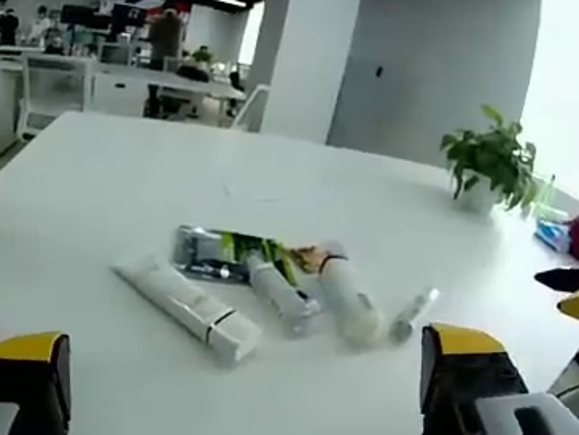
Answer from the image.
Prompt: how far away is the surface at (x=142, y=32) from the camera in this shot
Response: 3.977 m.

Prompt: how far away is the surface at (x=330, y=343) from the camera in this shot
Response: 0.356 m.

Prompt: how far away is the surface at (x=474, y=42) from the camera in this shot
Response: 2.351 m.

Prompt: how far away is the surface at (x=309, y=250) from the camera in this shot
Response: 0.534 m.

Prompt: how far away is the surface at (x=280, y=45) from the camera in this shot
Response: 2.677 m.

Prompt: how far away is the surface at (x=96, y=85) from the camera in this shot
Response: 1.929 m.

